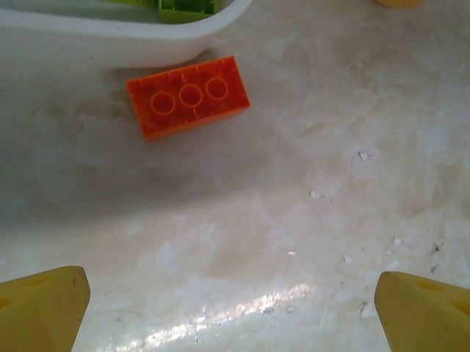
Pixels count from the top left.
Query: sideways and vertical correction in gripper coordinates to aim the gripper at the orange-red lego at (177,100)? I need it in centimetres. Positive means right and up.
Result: (-3.1, 4.0)
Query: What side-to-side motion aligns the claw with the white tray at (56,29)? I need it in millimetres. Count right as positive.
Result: -63
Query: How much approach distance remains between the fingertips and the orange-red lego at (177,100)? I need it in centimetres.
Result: 9.6
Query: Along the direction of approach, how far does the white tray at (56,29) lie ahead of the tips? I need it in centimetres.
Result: 4.6
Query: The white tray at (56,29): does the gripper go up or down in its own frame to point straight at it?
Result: up
